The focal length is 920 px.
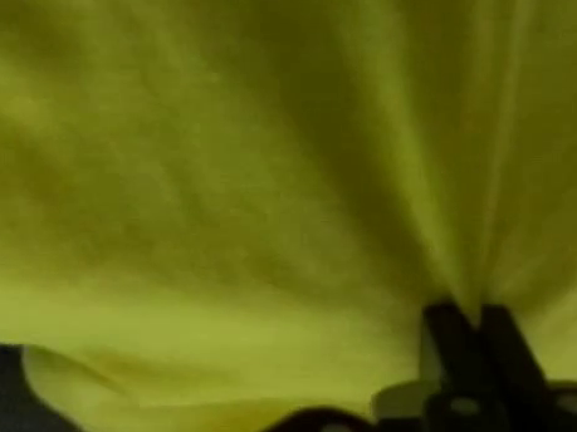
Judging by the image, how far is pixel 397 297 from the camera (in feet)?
0.552

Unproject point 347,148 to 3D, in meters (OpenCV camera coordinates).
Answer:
(0.011, -0.012, 0.167)

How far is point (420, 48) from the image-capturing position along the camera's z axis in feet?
0.533

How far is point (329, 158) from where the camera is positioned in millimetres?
167

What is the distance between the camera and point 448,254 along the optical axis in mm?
166

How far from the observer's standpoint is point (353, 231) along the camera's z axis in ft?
0.551

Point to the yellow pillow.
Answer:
(250, 107)

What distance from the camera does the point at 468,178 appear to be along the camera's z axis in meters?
0.164

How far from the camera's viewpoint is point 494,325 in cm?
15.6

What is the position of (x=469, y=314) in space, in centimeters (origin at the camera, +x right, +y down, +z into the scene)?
(3.2, 1.7, 16.1)

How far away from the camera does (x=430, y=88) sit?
0.535 ft
